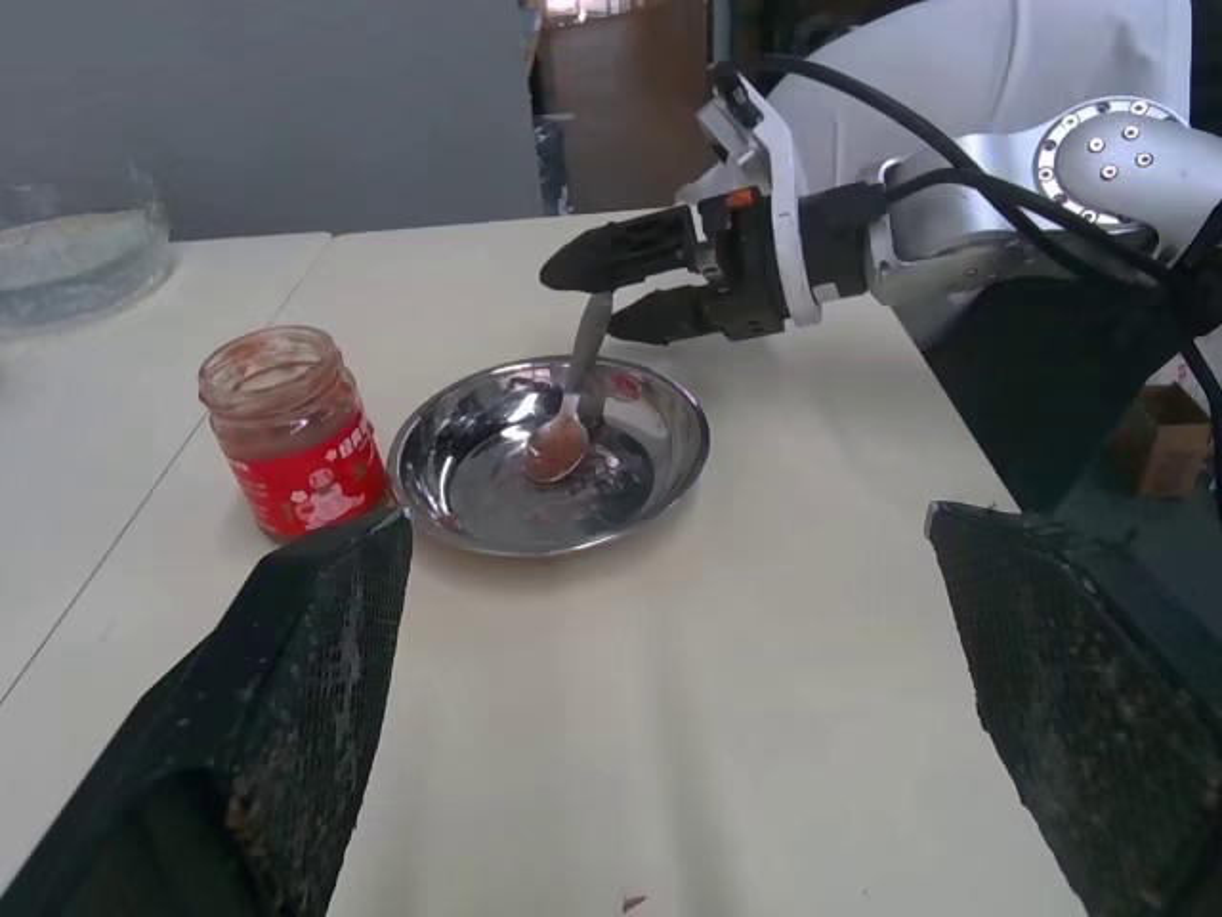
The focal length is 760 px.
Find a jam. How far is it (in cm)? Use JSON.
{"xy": [289, 432], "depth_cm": 28.8}
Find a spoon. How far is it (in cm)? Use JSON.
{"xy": [568, 409], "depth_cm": 35.6}
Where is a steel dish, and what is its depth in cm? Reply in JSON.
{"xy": [659, 457], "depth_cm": 33.6}
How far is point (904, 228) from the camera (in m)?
0.301
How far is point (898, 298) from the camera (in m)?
0.318
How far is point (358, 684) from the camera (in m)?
0.079
